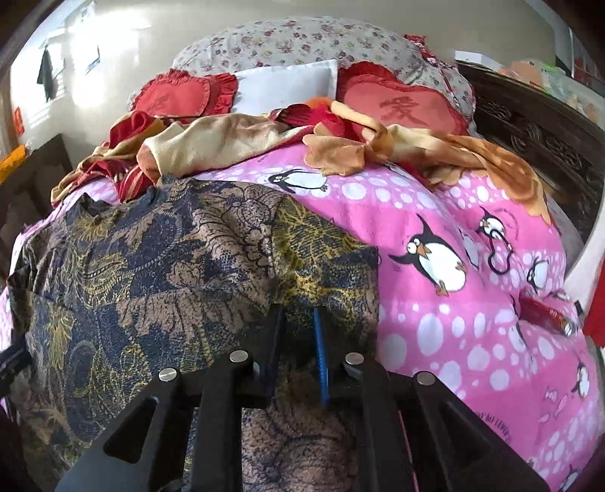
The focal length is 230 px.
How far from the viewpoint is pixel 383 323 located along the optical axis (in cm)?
11.8

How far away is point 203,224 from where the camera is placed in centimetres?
13.6

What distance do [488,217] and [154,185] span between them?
0.407 meters

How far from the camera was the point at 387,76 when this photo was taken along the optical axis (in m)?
0.543

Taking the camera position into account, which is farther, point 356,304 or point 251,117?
point 251,117

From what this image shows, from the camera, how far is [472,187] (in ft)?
0.863

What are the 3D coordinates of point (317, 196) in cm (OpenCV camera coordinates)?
(1.0, -4.2, 16.7)

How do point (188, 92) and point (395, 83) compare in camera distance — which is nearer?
point (188, 92)

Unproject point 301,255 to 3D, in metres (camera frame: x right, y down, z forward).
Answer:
(-0.001, 0.001, 0.127)

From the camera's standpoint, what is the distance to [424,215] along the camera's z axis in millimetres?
155

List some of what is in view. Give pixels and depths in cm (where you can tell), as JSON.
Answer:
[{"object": "floral pillow", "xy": [303, 41]}, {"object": "white pillow", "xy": [287, 87], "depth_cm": 50.0}, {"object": "red packet", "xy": [543, 315]}, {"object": "blanket", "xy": [473, 322], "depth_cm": 11.2}]

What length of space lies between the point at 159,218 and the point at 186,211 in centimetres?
2.8

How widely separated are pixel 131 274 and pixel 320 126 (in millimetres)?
248

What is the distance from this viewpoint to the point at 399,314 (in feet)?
0.391

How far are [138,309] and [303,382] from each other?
0.099 meters

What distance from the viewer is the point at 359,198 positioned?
165 millimetres

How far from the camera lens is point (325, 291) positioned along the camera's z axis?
0.116 m

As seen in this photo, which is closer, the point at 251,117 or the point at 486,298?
the point at 486,298
